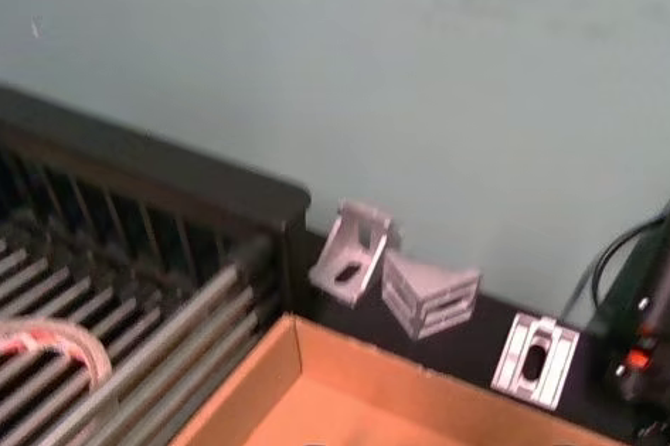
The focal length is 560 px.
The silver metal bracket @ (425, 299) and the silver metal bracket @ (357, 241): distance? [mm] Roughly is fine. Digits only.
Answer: 77
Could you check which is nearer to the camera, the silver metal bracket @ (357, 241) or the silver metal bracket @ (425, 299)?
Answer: silver metal bracket @ (425, 299)
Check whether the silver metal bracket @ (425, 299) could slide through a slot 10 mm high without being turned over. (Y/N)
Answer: N
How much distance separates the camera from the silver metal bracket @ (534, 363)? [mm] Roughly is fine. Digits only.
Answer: 287
